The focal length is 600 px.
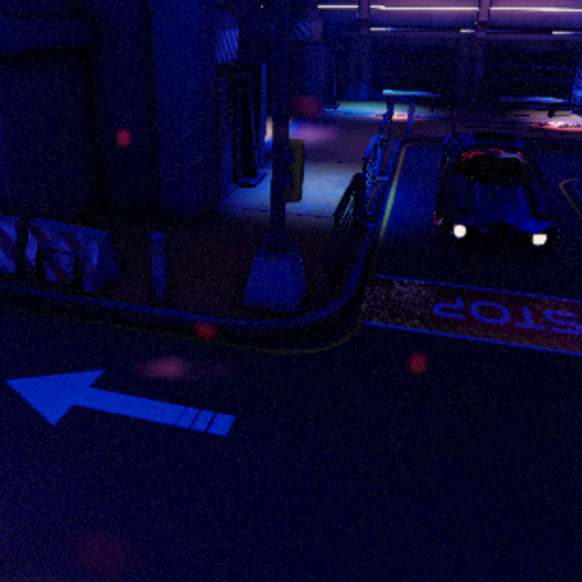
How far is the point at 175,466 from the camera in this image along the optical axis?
6.26 meters

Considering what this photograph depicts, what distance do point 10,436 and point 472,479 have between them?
15.9ft

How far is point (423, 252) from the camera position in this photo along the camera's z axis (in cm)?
1176

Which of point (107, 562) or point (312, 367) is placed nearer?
point (107, 562)

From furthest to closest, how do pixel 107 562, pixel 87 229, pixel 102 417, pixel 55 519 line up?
1. pixel 87 229
2. pixel 102 417
3. pixel 55 519
4. pixel 107 562

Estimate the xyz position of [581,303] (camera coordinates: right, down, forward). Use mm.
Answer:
(4612, 135, 10057)

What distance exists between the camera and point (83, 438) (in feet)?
21.5

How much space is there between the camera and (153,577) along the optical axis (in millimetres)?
5115

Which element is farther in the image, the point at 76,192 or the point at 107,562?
the point at 76,192

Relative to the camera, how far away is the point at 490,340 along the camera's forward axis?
884 cm

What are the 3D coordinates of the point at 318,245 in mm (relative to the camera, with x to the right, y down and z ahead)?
(480, -919, 11380)

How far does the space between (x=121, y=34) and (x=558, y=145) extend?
15.4 meters

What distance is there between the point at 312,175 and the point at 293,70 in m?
10.4

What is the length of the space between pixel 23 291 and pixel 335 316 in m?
4.83

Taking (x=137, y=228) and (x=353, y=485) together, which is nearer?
(x=353, y=485)

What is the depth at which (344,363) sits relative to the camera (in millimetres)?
8135

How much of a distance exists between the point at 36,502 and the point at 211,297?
4.16 meters

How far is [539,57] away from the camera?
26720 mm

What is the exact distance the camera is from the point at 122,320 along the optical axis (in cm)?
888

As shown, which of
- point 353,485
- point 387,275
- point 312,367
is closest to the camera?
point 353,485

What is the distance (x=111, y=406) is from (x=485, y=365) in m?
4.82

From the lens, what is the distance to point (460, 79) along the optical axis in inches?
1077

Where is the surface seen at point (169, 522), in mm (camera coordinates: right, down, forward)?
(-1122, 2075, 5621)
